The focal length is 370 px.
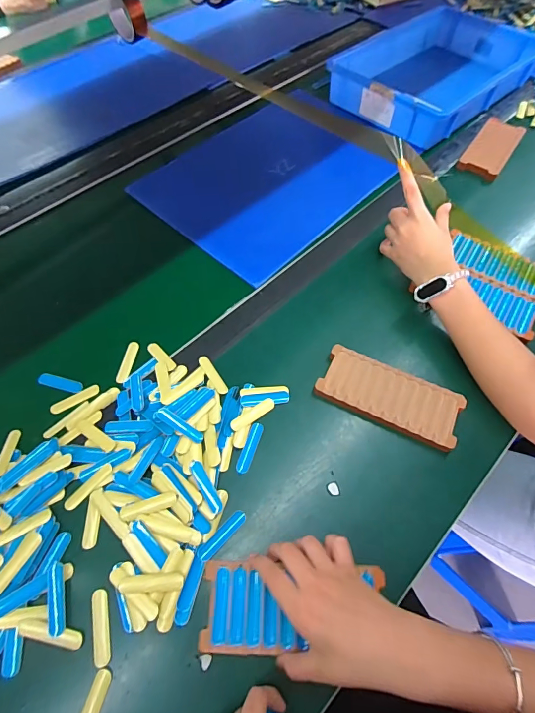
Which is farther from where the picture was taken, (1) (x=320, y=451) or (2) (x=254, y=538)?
(1) (x=320, y=451)

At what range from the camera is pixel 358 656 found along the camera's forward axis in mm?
292

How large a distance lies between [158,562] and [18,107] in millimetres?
984

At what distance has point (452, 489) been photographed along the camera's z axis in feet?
1.402

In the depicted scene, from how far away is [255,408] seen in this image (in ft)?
1.534

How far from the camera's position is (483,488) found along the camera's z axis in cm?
61.4

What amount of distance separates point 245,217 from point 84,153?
1.210 feet

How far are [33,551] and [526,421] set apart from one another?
554 millimetres

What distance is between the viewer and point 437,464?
1.441ft

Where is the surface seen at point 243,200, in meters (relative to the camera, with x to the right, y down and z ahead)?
(-0.044, -0.284, 0.678)

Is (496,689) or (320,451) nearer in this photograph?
(496,689)

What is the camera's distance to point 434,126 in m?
0.680

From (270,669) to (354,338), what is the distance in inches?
15.25

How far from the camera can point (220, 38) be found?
94.1 cm

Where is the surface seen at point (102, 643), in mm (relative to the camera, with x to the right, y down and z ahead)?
(-156, 273, 354)

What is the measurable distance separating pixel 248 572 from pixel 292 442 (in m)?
0.147

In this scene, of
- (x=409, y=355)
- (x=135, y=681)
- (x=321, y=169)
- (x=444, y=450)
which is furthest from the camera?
(x=321, y=169)

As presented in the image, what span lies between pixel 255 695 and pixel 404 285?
0.520 m

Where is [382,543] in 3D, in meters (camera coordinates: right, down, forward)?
(0.123, 0.199, 0.397)

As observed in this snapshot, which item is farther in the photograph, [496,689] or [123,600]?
[123,600]

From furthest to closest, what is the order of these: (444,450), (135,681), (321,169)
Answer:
(321,169), (444,450), (135,681)

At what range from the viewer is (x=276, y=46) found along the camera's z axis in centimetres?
93.4

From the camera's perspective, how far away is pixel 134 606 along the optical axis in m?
0.366
